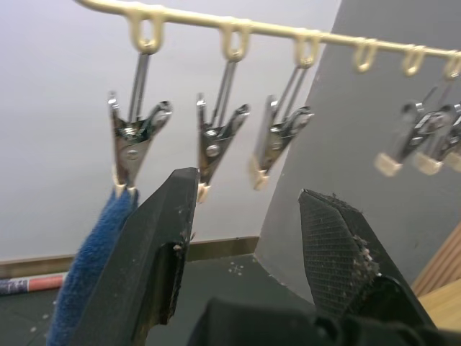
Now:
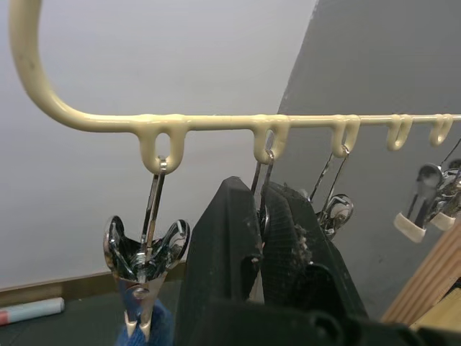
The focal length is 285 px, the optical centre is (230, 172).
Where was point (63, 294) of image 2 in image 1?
hidden
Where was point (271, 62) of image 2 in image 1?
hidden
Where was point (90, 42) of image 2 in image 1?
hidden
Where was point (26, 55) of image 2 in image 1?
out of view
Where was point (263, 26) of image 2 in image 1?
out of view
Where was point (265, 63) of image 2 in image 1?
hidden
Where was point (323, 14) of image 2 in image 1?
out of view
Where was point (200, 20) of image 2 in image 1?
out of view
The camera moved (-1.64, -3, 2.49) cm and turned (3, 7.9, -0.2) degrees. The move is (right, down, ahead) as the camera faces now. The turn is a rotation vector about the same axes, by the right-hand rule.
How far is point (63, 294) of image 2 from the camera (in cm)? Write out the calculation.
Match in image 1: hidden, so can't triangulate
Estimated depth ≈ 83.7 cm
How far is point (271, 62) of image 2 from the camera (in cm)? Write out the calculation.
Match in image 1: hidden, so can't triangulate
Estimated depth ≈ 74.1 cm
